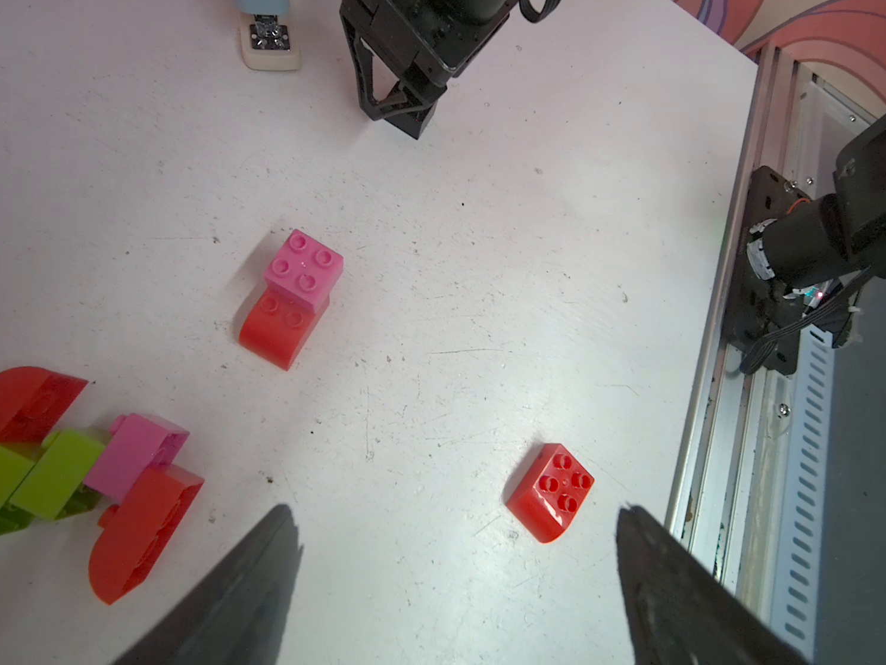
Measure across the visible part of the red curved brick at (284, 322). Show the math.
Physical span ~ 3.3 cm
Endpoints: (256, 304), (308, 337)
Span in pixels = sqrt((308 - 256)**2 + (337 - 304)**2) = 62 px
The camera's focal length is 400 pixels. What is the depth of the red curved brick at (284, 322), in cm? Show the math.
Distance = focal length * physical span / span in pixels = 400 * 3.3 / 62 = 21.3 cm
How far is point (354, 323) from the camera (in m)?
0.259
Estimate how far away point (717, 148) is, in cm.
41.4
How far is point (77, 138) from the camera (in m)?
0.245
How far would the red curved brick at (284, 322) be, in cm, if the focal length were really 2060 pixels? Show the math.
Distance = focal length * physical span / span in pixels = 2060 * 3.3 / 62 = 109.6 cm
